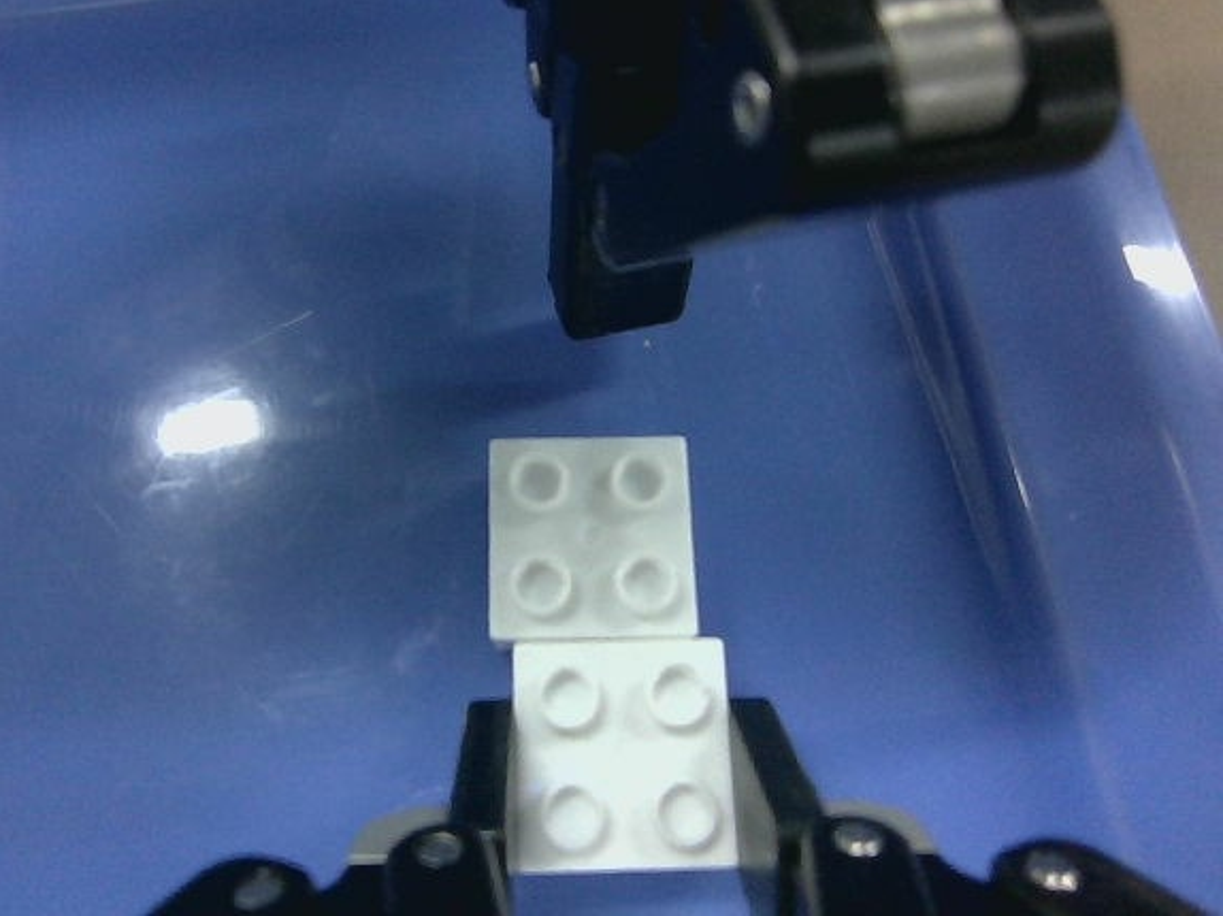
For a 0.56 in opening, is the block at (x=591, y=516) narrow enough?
no

